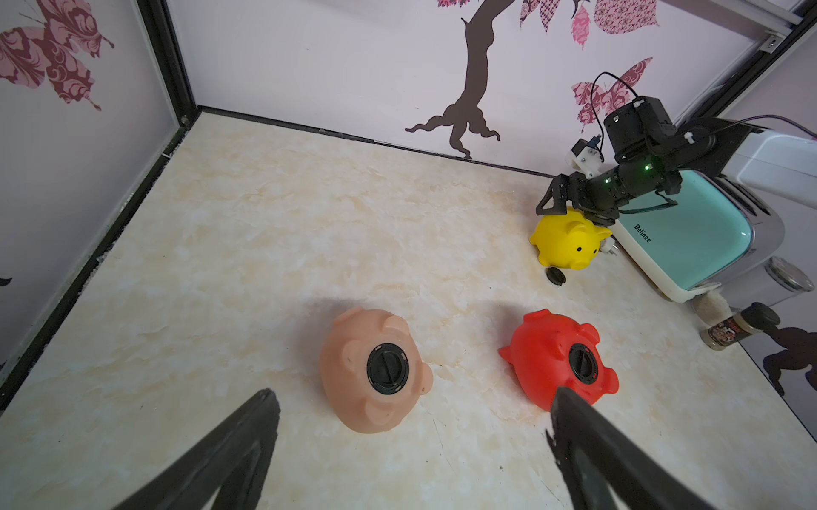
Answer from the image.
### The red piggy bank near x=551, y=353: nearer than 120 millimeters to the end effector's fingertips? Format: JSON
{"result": false}

